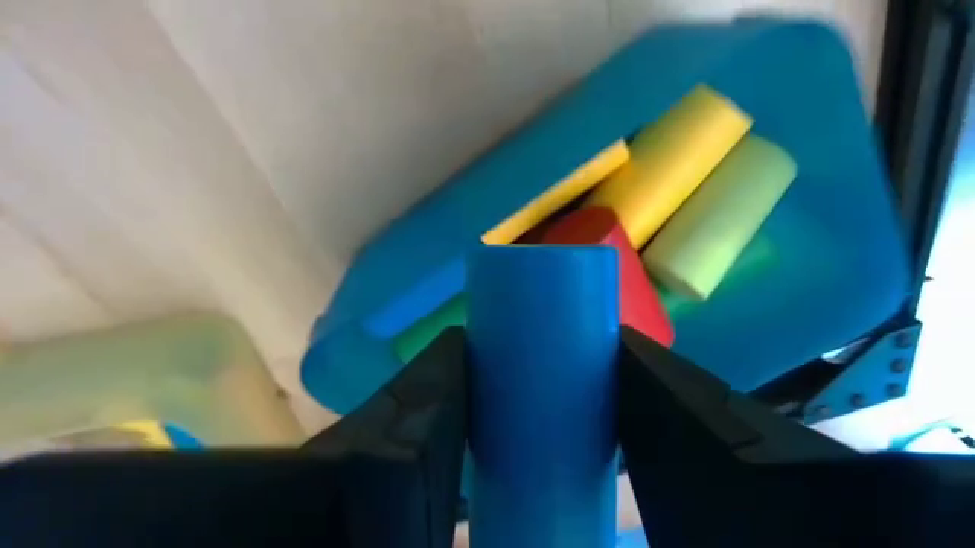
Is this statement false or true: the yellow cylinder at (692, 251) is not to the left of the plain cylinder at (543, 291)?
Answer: True
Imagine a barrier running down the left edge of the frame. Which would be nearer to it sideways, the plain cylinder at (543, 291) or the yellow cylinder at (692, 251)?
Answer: The plain cylinder
